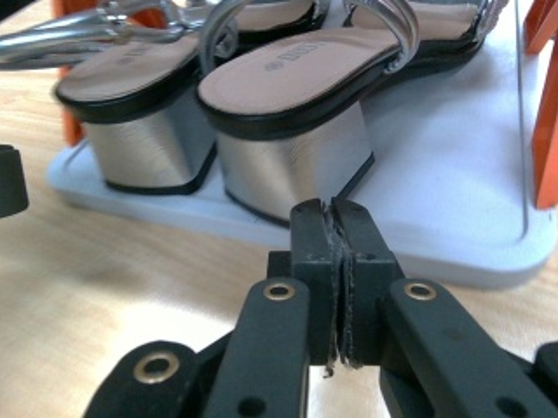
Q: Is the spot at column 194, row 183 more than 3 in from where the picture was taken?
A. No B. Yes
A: B. Yes
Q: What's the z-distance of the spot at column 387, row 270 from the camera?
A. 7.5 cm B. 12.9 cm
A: A. 7.5 cm
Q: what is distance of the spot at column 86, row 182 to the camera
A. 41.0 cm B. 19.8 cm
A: B. 19.8 cm
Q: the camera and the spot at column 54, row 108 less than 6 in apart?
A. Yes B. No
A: B. No
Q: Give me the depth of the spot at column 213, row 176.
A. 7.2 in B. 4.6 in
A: A. 7.2 in
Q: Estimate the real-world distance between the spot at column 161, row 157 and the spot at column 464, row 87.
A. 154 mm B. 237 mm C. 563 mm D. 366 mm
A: A. 154 mm
